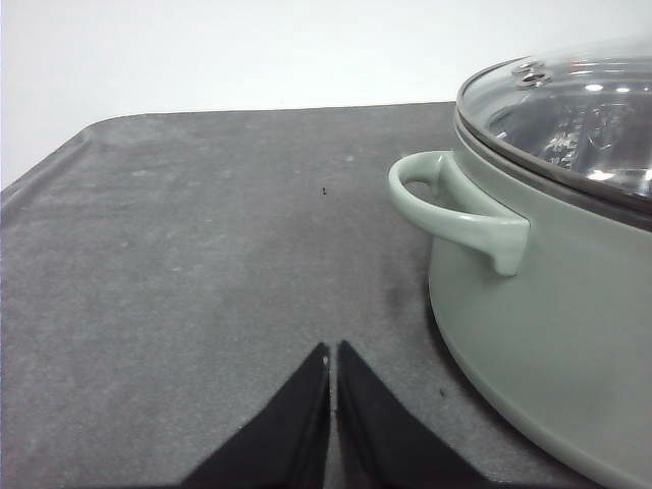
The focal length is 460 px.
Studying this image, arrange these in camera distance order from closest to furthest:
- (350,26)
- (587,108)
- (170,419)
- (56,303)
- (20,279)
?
(170,419), (587,108), (56,303), (20,279), (350,26)

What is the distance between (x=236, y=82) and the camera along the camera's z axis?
0.699 m

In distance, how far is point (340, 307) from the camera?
0.324 metres

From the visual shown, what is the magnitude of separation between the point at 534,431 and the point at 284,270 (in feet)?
0.694

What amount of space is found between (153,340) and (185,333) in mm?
20

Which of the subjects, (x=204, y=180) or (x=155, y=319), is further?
(x=204, y=180)

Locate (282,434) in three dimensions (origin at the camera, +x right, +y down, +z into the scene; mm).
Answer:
(-10, 34, 82)

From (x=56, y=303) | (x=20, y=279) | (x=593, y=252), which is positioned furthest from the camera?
(x=20, y=279)

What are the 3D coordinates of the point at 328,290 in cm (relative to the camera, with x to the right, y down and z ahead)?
(-0.8, 3.5, 33.9)

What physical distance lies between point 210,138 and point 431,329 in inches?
17.86

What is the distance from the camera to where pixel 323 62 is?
68.7 centimetres

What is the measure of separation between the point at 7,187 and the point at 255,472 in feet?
1.891

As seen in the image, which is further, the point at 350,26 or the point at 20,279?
the point at 350,26

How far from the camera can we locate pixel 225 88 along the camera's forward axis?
27.69 inches

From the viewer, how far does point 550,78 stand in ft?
0.959

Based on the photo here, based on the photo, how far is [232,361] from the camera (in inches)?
11.24

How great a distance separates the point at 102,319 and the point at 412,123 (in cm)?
47.6

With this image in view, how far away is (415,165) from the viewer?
8.81 inches

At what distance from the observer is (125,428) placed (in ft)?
0.816

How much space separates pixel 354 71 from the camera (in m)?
0.695

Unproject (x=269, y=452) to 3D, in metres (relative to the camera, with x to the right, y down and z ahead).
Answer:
(-0.011, 0.034, 0.076)

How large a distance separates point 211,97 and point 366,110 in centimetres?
23.7

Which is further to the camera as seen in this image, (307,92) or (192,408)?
(307,92)
